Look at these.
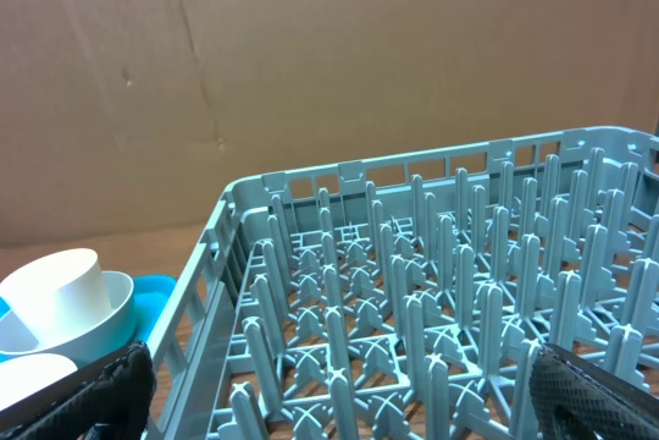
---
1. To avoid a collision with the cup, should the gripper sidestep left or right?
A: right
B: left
A
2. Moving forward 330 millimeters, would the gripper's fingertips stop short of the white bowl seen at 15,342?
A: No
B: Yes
A
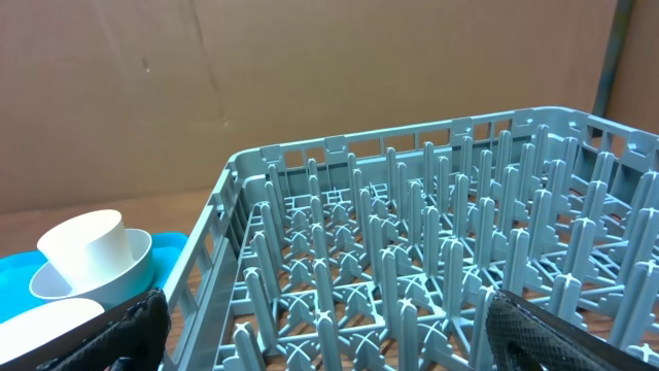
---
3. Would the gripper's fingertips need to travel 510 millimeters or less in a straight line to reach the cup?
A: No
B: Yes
B
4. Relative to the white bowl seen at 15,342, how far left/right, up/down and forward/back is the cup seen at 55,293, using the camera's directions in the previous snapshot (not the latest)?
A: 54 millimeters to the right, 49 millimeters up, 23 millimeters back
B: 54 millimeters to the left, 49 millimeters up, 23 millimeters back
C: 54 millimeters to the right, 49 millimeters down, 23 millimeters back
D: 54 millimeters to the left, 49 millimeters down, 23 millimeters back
A
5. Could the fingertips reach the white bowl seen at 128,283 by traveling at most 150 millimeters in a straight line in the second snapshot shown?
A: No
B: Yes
A
